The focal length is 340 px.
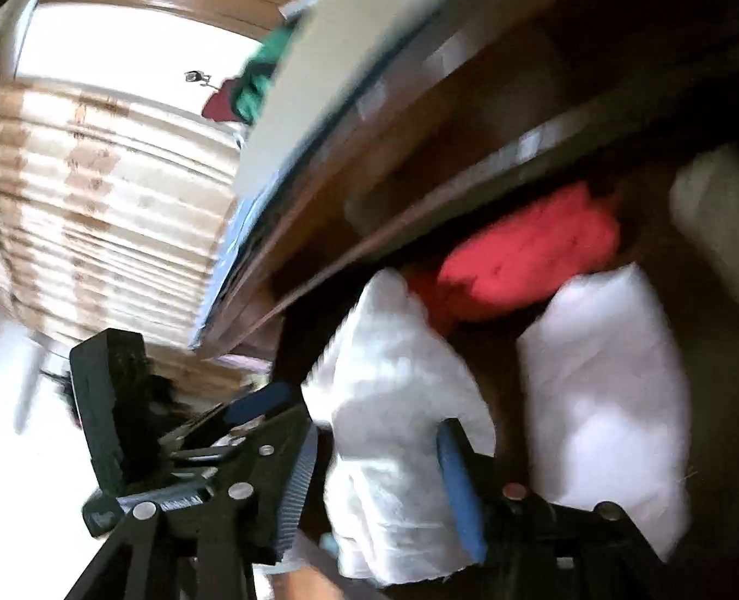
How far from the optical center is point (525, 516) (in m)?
0.061

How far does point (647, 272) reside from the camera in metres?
0.113

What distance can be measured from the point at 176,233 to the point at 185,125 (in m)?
0.596

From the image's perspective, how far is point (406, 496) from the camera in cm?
9.3

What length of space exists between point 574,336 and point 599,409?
0.038 m

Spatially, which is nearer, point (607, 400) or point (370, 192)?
point (607, 400)

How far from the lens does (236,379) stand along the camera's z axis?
2.605 meters

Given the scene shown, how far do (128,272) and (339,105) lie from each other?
81.99 inches

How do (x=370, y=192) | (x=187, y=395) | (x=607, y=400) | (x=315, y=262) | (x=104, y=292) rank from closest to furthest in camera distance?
(x=607, y=400)
(x=370, y=192)
(x=315, y=262)
(x=104, y=292)
(x=187, y=395)

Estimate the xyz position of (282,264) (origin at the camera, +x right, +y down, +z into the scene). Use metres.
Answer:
(-0.058, -0.024, 0.219)

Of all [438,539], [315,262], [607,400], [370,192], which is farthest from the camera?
[315,262]

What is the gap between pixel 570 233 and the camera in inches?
5.53

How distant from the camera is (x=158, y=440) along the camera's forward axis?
0.500 feet

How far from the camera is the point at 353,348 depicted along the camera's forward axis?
0.121 m

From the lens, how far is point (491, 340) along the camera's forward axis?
195mm

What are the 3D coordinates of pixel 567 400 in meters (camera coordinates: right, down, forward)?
(0.092, 0.044, 0.130)

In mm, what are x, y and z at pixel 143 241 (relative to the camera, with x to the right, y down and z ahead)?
(-1222, -356, 1500)

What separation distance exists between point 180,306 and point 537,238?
85.00 inches

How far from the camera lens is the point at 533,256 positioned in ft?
0.511

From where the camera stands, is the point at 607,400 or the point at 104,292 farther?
the point at 104,292

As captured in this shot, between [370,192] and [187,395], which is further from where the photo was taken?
[187,395]

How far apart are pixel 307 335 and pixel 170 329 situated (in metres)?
2.180

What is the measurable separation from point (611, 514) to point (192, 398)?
2.991 meters
